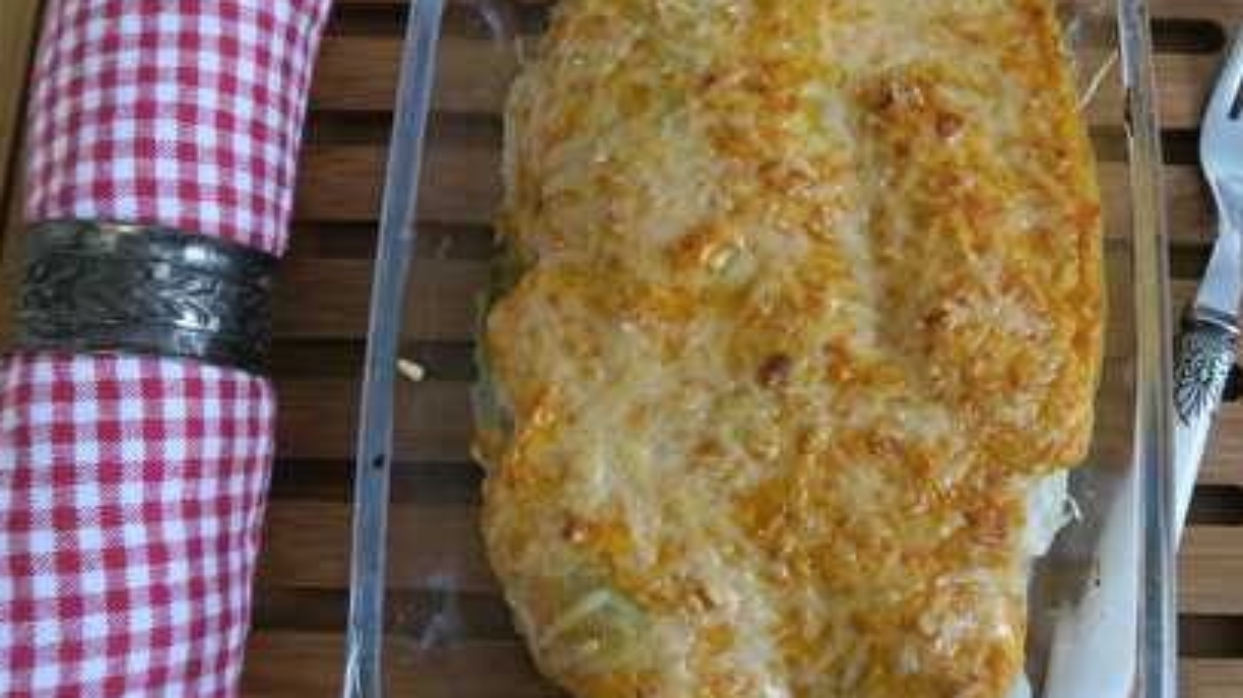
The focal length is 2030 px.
Any idea how far the fork at (1207, 345) is from the metal napkin ring at (144, 294)?
A) 21.8 cm
B) 34.4 cm
C) 13.8 cm
D) 8.7 cm
A)
Measure how far point (802, 583) and the golden brown crust at (790, 336) are from each other.
A) 2.2 cm
B) 4.7 cm
C) 1.0 cm
B)
The golden brown crust is how far from the camera?
A) 19.6 cm
B) 157.7 cm
C) 39.2 cm
D) 78.7 cm
C)
Distance from point (531, 687) to point (735, 559)?
A) 2.7 cm
B) 1.3 cm
C) 5.5 cm
D) 11.1 cm
C)
is the camera less than 99 cm away from the metal napkin ring at (144, 294)
A) Yes
B) No
A)
i need the depth for the fork at (1207, 345)
A) 140.2 cm
B) 42.1 cm
C) 76.8 cm
B)
Distance of point (802, 583) from the lens?
A) 146.6 cm
B) 38.6 cm
C) 19.8 cm
D) 75.3 cm
B)
